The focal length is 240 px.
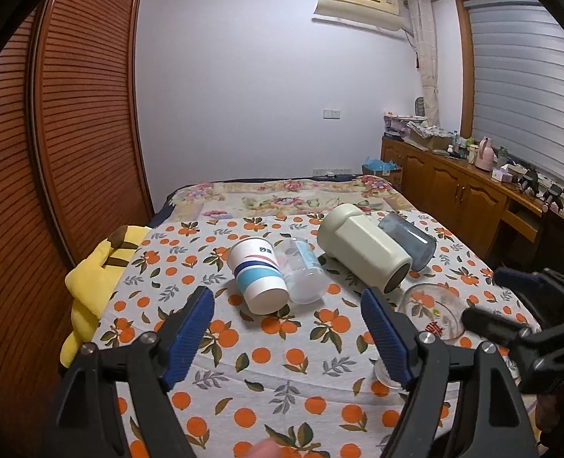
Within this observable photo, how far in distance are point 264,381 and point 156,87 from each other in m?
2.31

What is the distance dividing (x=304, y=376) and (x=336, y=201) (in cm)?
113.4

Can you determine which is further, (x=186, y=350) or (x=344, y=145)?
(x=344, y=145)

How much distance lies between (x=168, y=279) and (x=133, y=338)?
117 mm

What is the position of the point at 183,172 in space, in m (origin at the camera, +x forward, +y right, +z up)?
(2.095, -0.959, 0.550)

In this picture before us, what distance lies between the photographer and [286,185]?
144.1 cm

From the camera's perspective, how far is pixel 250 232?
0.45m

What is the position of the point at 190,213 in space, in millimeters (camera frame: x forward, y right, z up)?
(1061, -436, 74)

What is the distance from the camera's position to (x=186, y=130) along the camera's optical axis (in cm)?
190.0

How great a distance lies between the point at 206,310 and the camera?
0.10 meters

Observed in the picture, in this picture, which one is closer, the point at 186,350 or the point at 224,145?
the point at 186,350

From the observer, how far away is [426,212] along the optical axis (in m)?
1.64

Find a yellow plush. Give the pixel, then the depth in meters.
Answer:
[96,272], 0.413 meters

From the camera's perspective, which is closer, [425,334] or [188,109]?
[425,334]

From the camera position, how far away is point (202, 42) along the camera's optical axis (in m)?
1.49

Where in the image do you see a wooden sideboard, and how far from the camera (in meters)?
[455,192], 1.306 meters

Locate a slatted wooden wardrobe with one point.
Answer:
(80,127)

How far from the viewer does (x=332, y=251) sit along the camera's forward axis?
0.34m

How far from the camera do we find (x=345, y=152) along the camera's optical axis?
2243mm

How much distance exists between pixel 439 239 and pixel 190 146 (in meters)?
2.12
